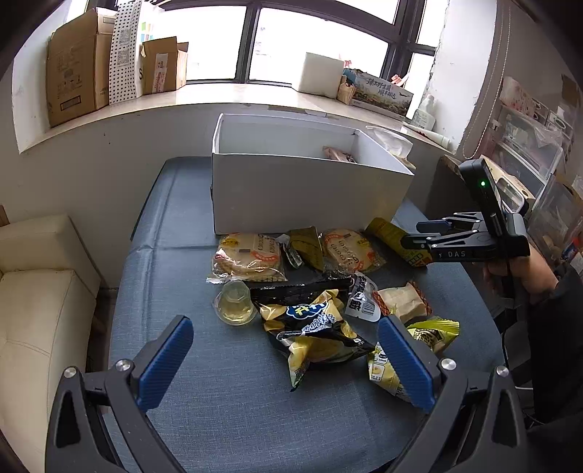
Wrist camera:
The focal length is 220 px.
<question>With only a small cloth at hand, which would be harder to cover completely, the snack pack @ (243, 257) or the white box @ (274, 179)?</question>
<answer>the white box</answer>
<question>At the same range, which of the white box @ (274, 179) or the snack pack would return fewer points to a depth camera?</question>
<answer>the snack pack</answer>
